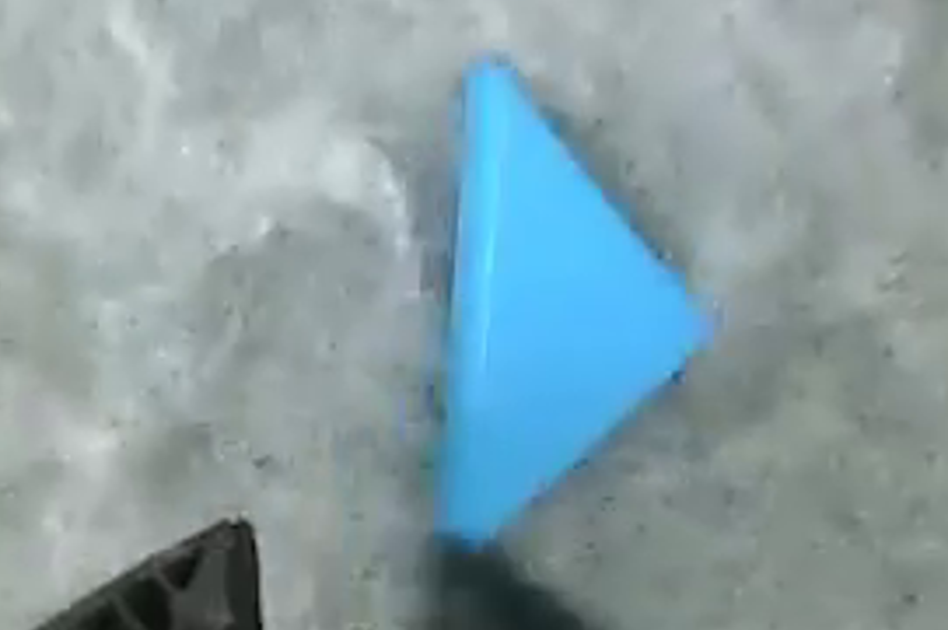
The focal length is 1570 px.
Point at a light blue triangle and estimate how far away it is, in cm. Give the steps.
Location: (571, 327)
Endpoints: (451, 299), (706, 314)
Size in the image = sqrt((706 - 451)^2 + (314 - 299)^2) = 255 px
True size ≈ 2.5 cm
Depth = focal length * true size / size in the image = 1570 * 2.5 / 255 = 15.4 cm
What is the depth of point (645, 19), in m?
0.16
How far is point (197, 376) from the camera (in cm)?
15.3
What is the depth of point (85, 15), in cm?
14.9
